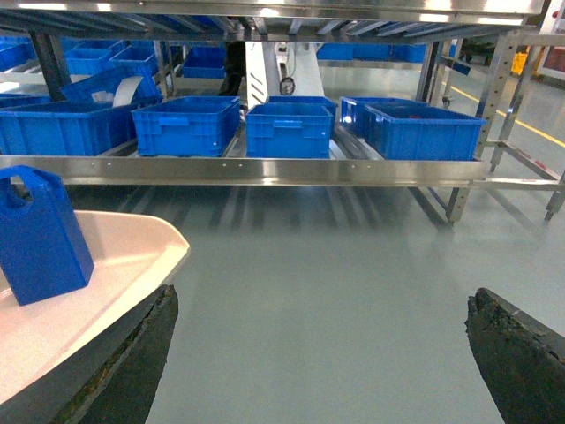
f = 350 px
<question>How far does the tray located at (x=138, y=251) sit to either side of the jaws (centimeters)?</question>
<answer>Left 13.9 centimeters</answer>
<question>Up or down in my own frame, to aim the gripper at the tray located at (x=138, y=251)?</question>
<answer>Down</answer>
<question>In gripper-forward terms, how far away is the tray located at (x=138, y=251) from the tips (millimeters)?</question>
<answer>~167 millimeters</answer>
